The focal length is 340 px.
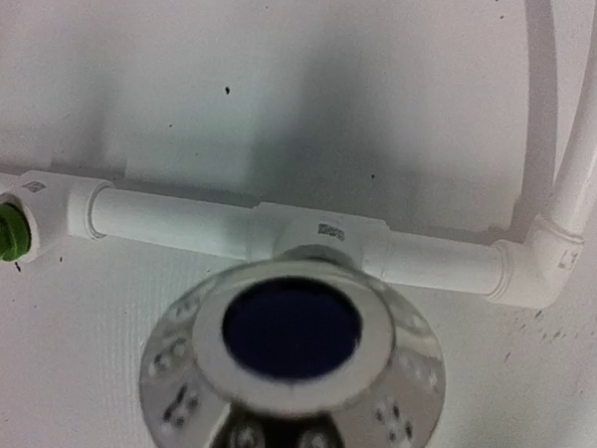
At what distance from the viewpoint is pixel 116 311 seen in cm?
18.5

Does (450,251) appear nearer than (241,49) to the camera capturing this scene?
Yes

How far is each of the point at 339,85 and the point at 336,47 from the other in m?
0.024

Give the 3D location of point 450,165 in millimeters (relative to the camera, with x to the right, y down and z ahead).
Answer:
(85, -33, 179)

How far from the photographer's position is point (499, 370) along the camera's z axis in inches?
7.07

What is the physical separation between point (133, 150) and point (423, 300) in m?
0.188

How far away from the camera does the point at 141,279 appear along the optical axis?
7.26 inches

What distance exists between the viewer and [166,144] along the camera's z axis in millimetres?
183

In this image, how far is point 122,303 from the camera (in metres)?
0.185

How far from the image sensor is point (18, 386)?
189 mm

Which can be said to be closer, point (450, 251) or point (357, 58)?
point (450, 251)

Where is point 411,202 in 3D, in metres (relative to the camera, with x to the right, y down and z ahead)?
(0.061, -0.012, 0.180)

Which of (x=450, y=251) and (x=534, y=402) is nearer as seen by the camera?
(x=450, y=251)

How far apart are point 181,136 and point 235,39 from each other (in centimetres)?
6.7

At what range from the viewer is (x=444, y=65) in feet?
0.582

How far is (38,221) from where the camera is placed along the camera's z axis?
0.129 meters

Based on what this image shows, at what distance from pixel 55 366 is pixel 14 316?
51 mm

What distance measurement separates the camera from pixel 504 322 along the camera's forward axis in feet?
0.587

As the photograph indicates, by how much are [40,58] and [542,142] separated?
35.5 centimetres

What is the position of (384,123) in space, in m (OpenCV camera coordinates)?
(0.047, -0.055, 0.179)

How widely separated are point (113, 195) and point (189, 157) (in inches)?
1.86
